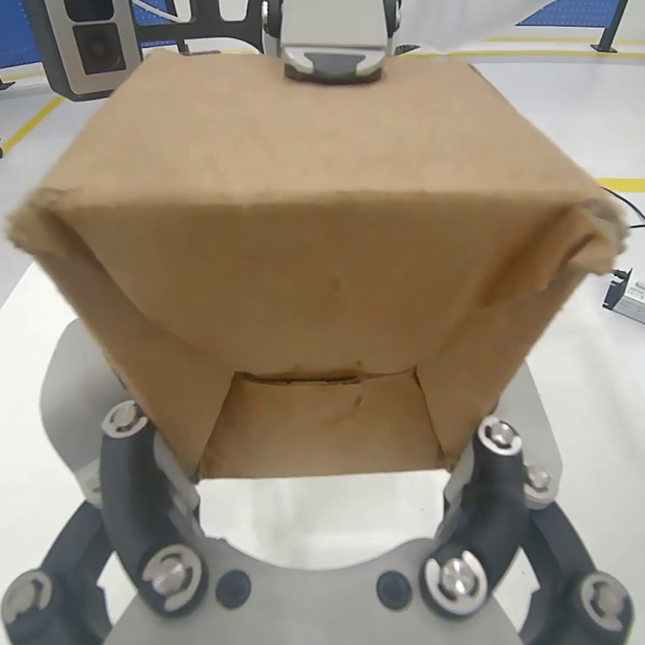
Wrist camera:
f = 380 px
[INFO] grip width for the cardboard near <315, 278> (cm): 10
